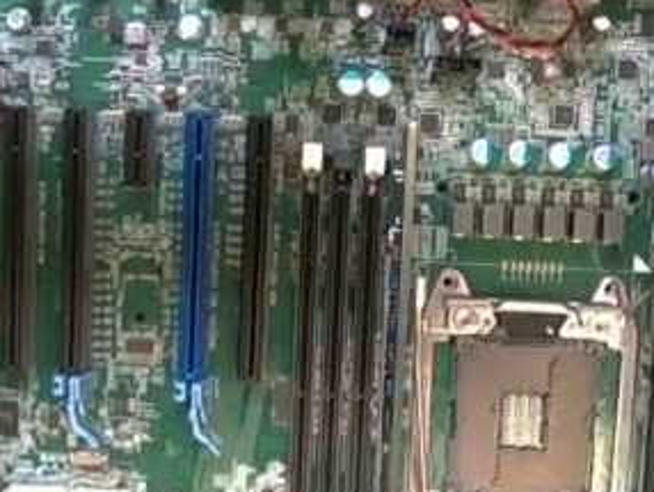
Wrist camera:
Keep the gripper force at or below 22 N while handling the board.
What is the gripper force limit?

22 N

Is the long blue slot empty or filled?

empty

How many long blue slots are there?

one

In the actual world, the CPU socket at pixel (522, 410) is how far from pixel (531, 40), in inches?

Around 5.0 inches

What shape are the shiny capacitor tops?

round

